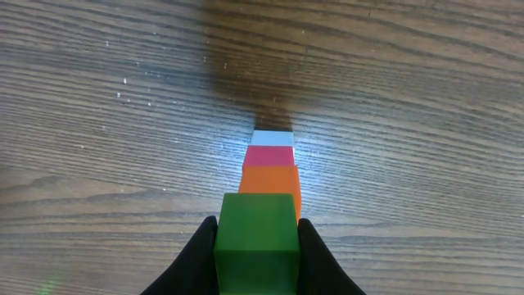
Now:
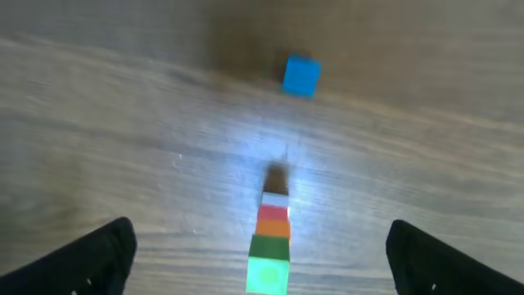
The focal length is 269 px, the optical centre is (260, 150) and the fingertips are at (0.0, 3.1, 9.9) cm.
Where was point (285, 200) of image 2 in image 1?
[286, 136]
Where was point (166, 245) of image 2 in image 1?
[129, 209]
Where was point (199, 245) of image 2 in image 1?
[173, 207]
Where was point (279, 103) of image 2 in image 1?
out of view
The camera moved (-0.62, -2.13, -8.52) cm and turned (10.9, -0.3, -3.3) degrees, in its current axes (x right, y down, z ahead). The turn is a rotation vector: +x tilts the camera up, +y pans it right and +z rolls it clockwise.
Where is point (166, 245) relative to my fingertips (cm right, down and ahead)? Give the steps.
In image 1: (129, 209)
Lens distortion: small
Without the rotation = (129, 209) rotated by (-10.9, 0.3, 3.3) degrees = (118, 257)
Shift in x = 118 - 166 = -48 px
Pixels from centre = 118 - 260 = -142 px
Depth = (focal length * move right - pixels from centre * move ahead) / shift = (269 * (-0.62) - (-142) * (-8.52)) / (-48) = (-166.78 - 1209.84) / (-48) = -1376.62 / (-48) = 28.7 cm
Right of the camera = (x - centre x) * depth / focal length = (166 - 260) * 28.7 / 269 = -10.0 cm
Down from the camera = (y - centre y) * depth / focal length = (245 - 150) * 28.7 / 269 = 10.1 cm
Offset = (right, down, depth) - fingertips = (-10.0, 10.1, 28.7) - (0.0, 3.1, 9.9) = (-10.0, 7.0, 18.8) cm
Is that point where the fingertips would close? no
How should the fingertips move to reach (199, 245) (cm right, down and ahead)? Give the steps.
In image 1: (173, 207)
Lens distortion: small
Without the rotation = (173, 207) rotated by (-10.9, 0.3, 3.3) degrees = (165, 258)
Shift in x = 165 - 199 = -34 px
Pixels from centre = 165 - 260 = -95 px
Depth = (focal length * move right - pixels from centre * move ahead) / shift = (269 * (-0.62) - (-95) * (-8.52)) / (-34) = (-166.78 - 809.4) / (-34) = -976.18 / (-34) = 28.7 cm
Right of the camera = (x - centre x) * depth / focal length = (199 - 260) * 28.7 / 269 = -6.5 cm
Down from the camera = (y - centre y) * depth / focal length = (245 - 150) * 28.7 / 269 = 10.1 cm
Offset = (right, down, depth) - fingertips = (-6.5, 10.1, 28.7) - (0.0, 3.1, 9.9) = (-6.5, 7.0, 18.8) cm
Is that point where the fingertips would close? no
